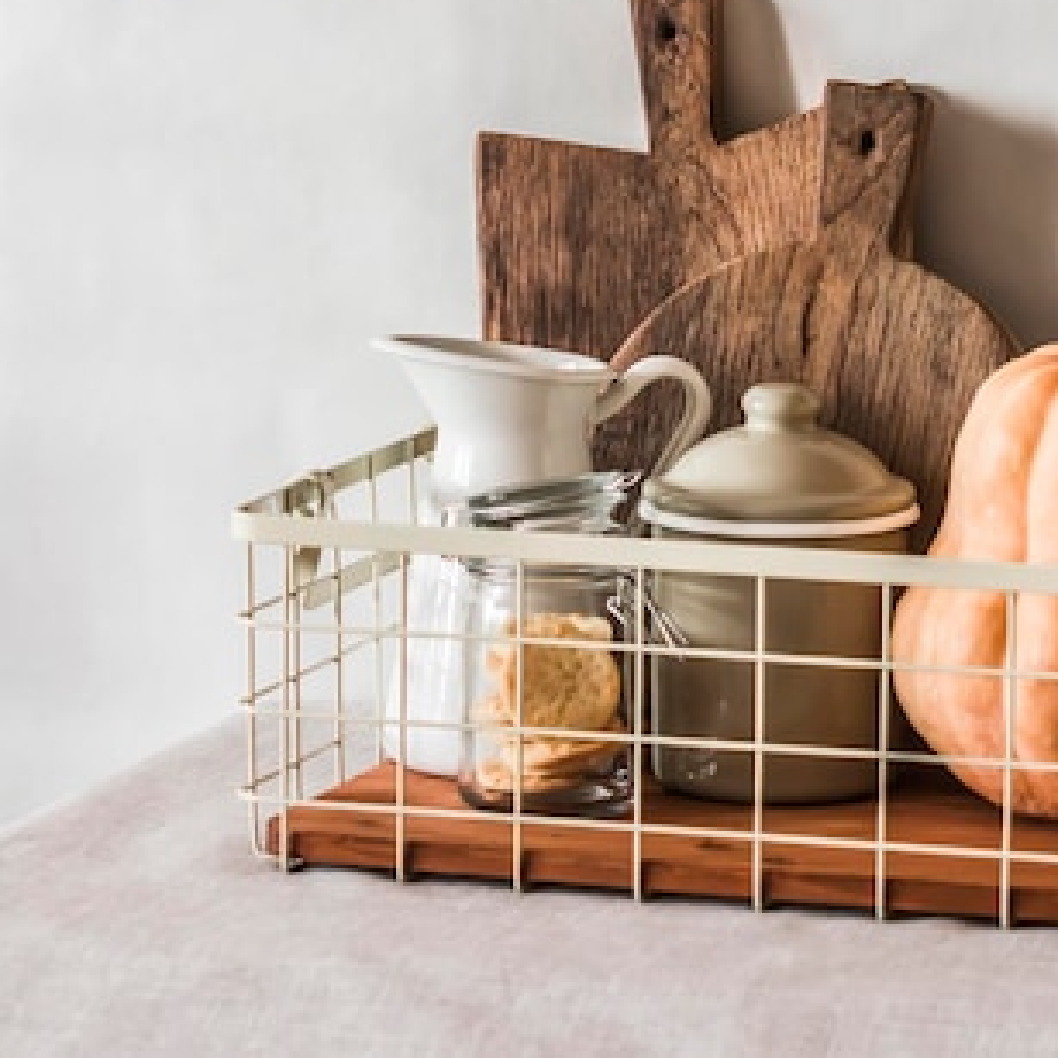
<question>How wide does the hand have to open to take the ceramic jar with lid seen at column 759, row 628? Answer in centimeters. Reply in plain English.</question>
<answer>Roughly 8 centimeters.</answer>
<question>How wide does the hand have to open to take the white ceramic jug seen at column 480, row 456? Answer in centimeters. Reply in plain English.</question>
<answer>Roughly 11 centimeters.</answer>
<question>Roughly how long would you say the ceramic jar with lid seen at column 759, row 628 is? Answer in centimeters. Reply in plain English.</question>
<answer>That's around 14 centimeters.</answer>
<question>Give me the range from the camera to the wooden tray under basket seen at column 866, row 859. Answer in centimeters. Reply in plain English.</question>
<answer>Roughly 153 centimeters.</answer>
